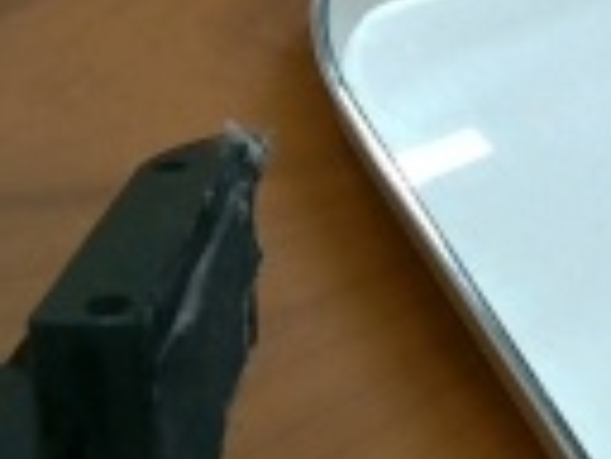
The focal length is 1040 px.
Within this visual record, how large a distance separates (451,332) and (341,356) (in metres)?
0.02

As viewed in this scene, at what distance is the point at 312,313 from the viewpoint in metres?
0.17

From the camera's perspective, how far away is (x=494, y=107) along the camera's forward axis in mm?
193

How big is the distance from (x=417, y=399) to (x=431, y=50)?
0.224ft

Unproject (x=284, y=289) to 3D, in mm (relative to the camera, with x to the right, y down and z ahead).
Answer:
(-3, 9, 167)

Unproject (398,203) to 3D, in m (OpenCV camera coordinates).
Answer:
(0.015, -0.004, 0.164)

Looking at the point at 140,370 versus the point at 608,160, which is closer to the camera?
the point at 140,370

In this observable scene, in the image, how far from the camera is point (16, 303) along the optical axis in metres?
0.15

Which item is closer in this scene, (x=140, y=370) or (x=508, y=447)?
(x=140, y=370)

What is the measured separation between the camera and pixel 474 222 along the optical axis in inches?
7.14

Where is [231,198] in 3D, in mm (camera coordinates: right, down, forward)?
(-6, -3, 94)

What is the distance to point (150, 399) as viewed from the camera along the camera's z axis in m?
0.07

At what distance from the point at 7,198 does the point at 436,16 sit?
0.09 metres

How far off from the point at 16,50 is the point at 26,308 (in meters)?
0.04

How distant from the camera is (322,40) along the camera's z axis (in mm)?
173

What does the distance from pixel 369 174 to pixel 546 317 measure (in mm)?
39

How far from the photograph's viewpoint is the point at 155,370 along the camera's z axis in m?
0.07

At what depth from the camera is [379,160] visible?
165 millimetres

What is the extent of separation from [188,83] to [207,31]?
0.01 meters

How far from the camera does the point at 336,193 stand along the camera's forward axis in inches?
6.98
